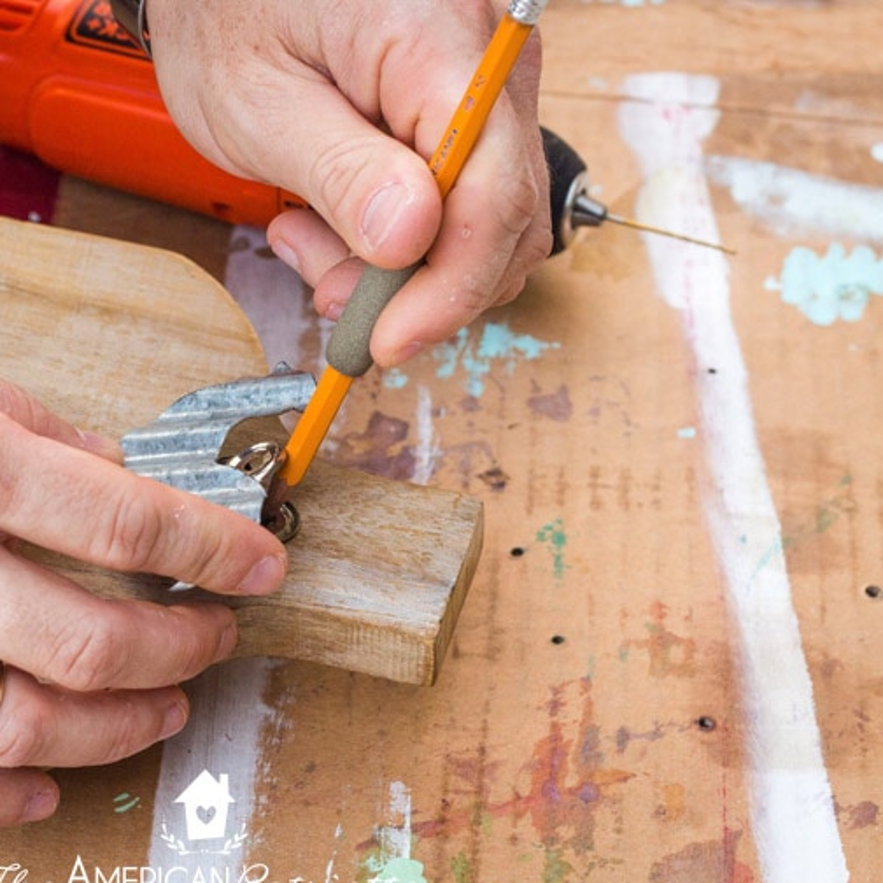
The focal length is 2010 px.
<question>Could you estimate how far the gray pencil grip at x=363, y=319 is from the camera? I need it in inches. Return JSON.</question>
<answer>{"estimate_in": 18.4}</answer>
